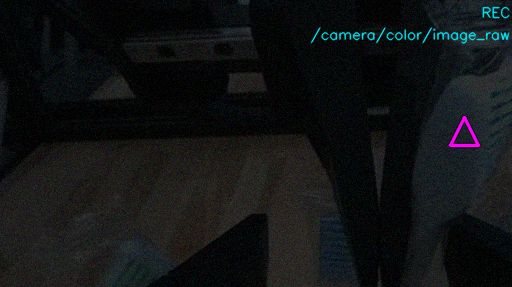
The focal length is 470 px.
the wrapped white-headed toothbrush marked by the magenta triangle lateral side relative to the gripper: right
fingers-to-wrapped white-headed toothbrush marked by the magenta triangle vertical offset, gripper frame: 28 millimeters up
